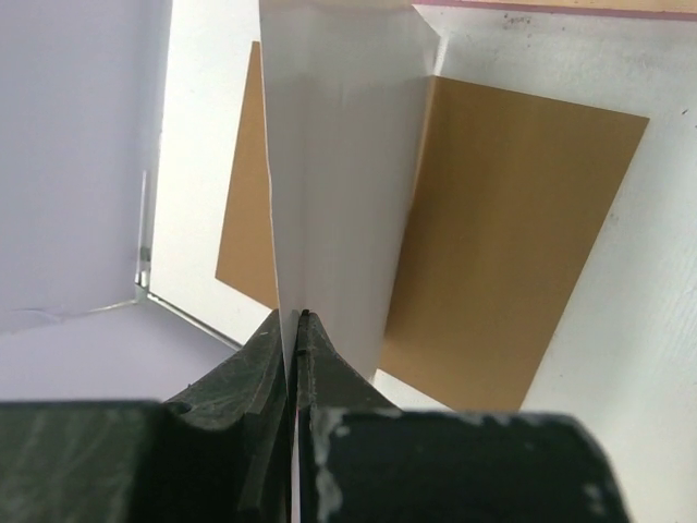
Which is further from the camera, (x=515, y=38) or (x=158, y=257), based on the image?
(x=158, y=257)

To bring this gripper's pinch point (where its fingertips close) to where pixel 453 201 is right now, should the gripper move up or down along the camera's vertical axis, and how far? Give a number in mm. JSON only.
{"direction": "up", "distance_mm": 76}

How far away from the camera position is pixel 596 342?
413mm

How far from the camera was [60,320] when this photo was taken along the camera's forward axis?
65.3 centimetres

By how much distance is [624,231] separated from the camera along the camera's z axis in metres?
0.389

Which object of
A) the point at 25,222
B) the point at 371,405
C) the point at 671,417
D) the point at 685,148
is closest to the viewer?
the point at 371,405

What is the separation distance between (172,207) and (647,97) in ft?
1.848

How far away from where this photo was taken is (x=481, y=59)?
16.58 inches

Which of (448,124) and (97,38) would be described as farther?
(97,38)

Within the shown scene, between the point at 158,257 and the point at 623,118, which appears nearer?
the point at 623,118

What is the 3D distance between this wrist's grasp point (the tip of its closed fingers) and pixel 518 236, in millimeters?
328

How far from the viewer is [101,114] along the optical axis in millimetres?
609

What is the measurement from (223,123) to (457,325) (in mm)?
374

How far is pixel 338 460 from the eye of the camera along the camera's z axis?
3.1cm

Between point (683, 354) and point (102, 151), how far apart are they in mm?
685

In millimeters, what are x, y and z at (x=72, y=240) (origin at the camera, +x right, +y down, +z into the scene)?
(-388, -30, 631)

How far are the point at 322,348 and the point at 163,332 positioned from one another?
654mm

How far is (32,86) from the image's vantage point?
1.713 feet

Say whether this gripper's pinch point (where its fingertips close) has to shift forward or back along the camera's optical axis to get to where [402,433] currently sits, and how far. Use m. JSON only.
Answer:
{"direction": "back", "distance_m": 0.116}

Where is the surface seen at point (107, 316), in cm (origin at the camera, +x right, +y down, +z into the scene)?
(-37.4, 8.5, 70.0)

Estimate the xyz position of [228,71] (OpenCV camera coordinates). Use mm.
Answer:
(-148, -233, 569)

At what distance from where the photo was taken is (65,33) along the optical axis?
53.4 centimetres

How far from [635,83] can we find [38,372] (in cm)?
67.6

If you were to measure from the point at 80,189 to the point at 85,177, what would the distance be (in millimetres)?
18

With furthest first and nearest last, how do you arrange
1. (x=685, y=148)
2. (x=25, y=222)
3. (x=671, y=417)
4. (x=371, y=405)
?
1. (x=25, y=222)
2. (x=671, y=417)
3. (x=685, y=148)
4. (x=371, y=405)

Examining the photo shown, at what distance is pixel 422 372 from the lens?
502 millimetres

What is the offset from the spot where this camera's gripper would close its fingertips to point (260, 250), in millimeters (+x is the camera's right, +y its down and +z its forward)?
(-95, -33, 441)
